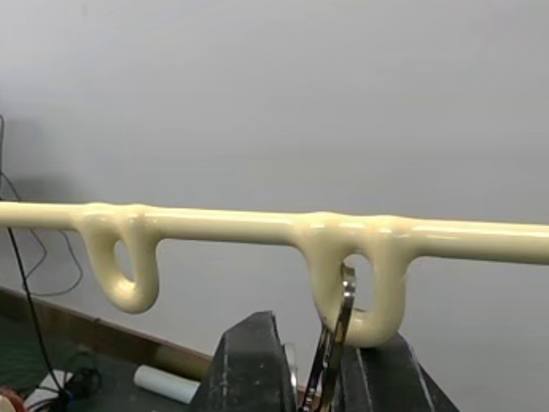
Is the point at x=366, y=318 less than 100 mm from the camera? yes
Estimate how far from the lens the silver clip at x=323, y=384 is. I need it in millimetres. 80 mm
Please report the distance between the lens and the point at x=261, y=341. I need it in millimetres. 81 mm
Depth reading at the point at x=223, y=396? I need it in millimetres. 71 mm
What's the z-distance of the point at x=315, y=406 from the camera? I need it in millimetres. 80 mm
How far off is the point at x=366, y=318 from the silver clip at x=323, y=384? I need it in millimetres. 10 mm
